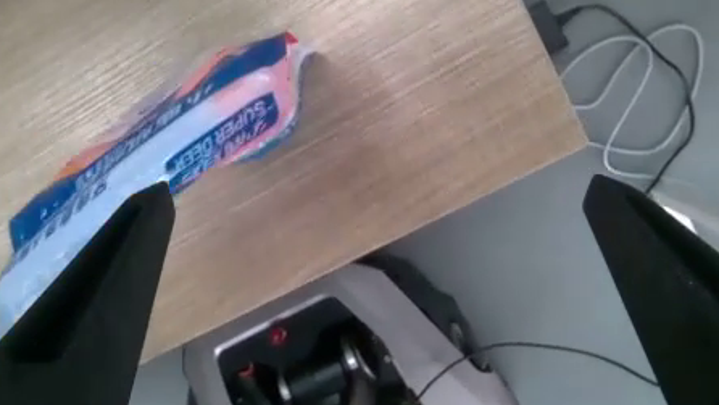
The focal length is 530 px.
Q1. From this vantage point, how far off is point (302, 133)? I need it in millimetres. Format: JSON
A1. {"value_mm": 327}

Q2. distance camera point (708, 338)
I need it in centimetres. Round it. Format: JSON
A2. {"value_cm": 8}

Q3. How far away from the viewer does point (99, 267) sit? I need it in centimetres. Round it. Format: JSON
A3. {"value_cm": 9}

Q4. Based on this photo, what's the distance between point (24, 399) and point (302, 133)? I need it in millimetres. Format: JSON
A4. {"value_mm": 267}

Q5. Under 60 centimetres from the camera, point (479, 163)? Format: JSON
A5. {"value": true}

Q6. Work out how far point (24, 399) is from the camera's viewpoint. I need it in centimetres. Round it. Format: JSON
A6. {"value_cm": 7}

